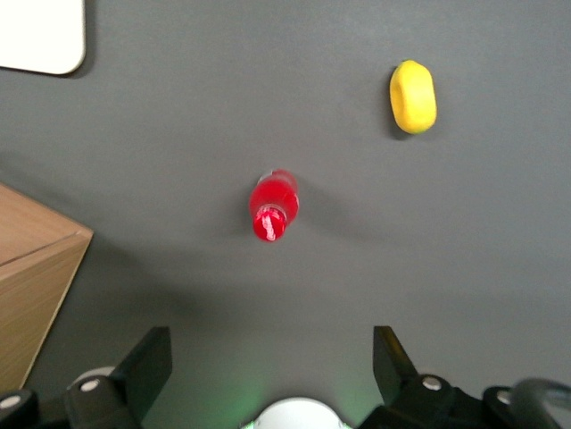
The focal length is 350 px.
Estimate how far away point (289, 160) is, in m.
0.45
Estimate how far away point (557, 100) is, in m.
0.44
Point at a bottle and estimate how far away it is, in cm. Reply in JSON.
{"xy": [274, 201], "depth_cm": 31.7}
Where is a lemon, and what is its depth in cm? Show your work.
Pixel: (413, 98)
Edge pixels: (407, 60), (417, 133)
Size in pixels = sqrt((417 - 407)^2 + (133 - 60)^2) = 74 px
Physical size: about 8.5 cm
Distance = focal length * physical size / size in pixels = 350 * 8.5 / 74 = 40.2 cm
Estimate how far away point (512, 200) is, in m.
0.47
